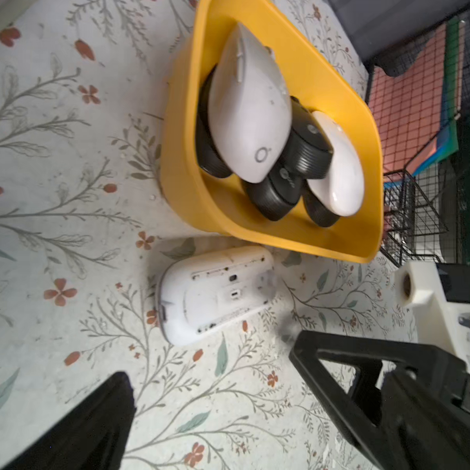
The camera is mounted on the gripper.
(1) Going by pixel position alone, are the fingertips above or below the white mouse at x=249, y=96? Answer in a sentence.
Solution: The fingertips appear below the white mouse at x=249, y=96 in the picture.
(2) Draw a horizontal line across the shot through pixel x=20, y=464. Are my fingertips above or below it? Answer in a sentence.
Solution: In the shot, the fingertips are above pixel x=20, y=464.
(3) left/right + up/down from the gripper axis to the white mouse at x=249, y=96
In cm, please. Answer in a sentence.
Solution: Aligning the claw with the white mouse at x=249, y=96 in the end effector's frame takes 0.4cm to the left and 8.5cm up.
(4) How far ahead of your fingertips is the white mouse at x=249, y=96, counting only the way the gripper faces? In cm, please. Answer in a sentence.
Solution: To be level with the white mouse at x=249, y=96, the gripper must still advance 12.7cm.
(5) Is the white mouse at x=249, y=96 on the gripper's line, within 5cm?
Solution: No
